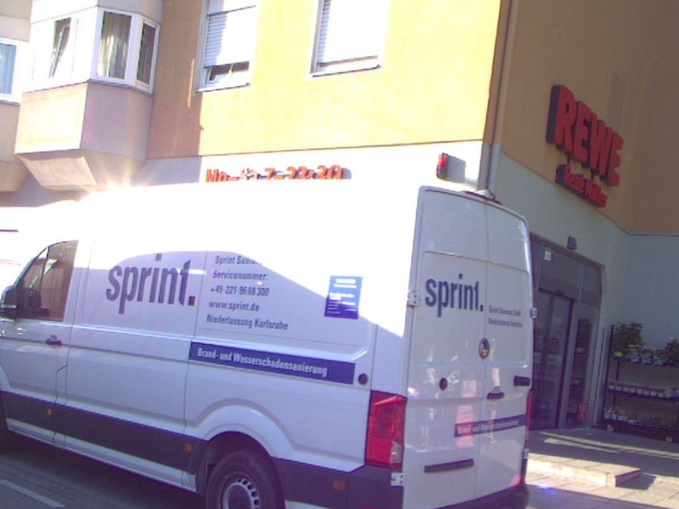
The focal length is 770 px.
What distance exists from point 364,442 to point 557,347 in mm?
11123

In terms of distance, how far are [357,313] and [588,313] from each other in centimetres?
1166

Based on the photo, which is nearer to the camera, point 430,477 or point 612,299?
point 430,477

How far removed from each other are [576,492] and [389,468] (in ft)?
13.9

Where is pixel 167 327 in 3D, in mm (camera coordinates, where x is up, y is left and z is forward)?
(-539, 1309, 5789)

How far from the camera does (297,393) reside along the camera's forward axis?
4895 millimetres

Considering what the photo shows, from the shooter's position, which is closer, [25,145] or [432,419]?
[432,419]

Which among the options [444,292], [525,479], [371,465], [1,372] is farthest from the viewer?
[1,372]

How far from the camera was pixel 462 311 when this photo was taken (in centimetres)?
497

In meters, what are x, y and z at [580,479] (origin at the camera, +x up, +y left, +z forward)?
(-2.46, -2.73, 8.64)

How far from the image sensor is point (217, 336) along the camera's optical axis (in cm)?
544

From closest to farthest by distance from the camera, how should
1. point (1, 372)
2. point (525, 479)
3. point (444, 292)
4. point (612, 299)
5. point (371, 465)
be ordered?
point (371, 465) → point (444, 292) → point (525, 479) → point (1, 372) → point (612, 299)

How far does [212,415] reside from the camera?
5342mm

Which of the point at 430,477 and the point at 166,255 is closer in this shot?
the point at 430,477

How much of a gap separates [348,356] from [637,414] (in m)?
11.5

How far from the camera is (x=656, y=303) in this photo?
48.2 feet

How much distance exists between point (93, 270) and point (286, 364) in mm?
2403

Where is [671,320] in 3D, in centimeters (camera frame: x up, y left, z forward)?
(-121, -614, 1450)

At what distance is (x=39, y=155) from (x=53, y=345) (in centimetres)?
867

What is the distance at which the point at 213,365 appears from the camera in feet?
17.5

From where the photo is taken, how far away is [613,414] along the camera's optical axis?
46.3 ft

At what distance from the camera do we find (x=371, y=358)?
465cm

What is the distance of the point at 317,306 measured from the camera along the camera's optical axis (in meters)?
4.96
